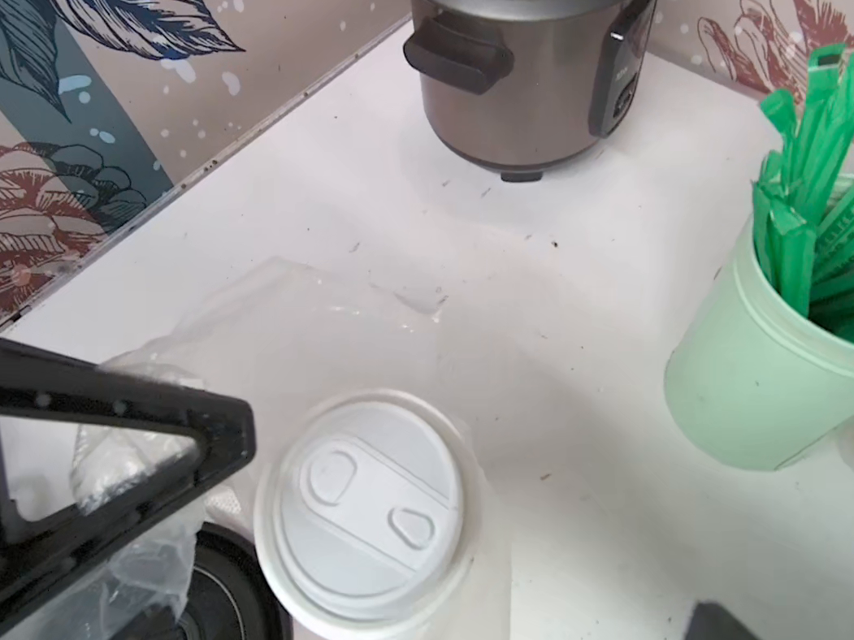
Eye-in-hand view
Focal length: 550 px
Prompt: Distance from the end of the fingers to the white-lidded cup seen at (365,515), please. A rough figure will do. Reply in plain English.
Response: Distance from the fingertips to the white-lidded cup seen at (365,515): 11 centimeters.

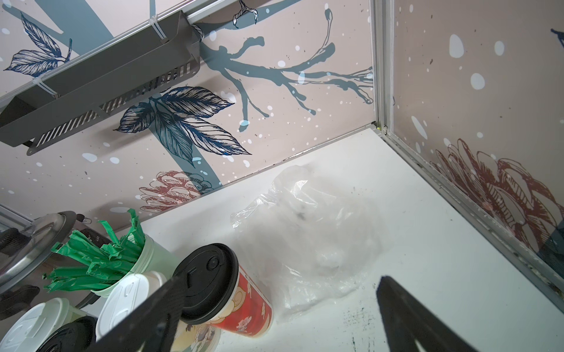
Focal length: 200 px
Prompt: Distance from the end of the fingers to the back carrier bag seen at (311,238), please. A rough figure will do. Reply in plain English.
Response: Distance from the fingertips to the back carrier bag seen at (311,238): 35 centimeters.

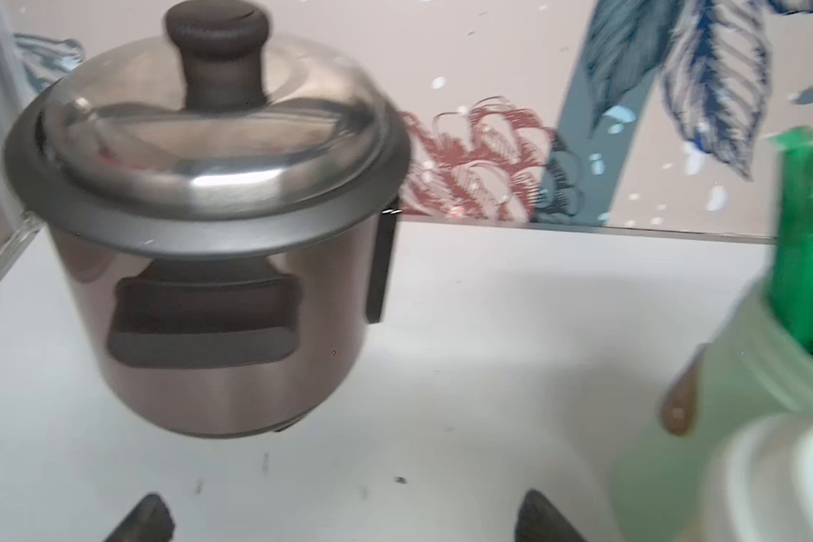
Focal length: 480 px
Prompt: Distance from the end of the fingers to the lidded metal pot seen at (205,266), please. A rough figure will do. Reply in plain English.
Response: Distance from the fingertips to the lidded metal pot seen at (205,266): 12 centimeters.

